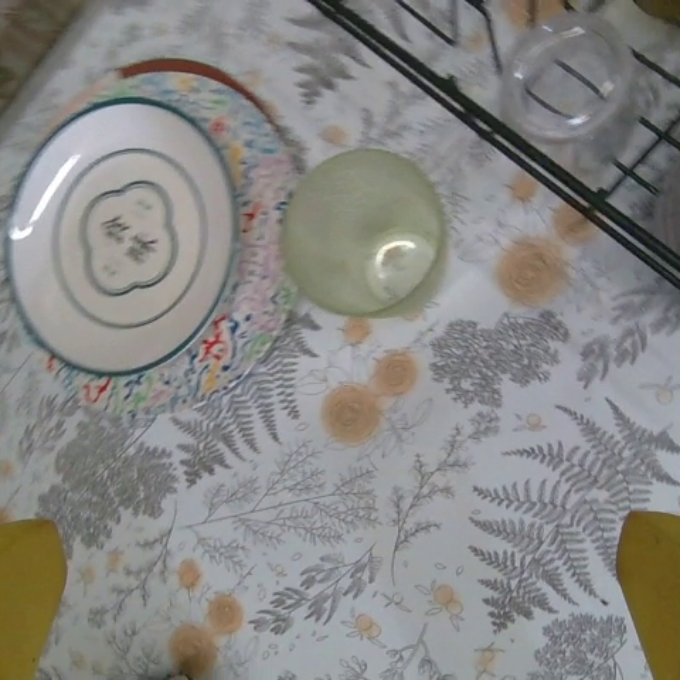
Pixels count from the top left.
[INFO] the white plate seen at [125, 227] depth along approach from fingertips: 337 mm
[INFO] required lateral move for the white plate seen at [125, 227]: Left
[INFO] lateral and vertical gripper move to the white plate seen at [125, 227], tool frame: 153 mm to the left, then 31 mm down
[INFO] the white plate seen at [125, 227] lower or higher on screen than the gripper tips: Higher
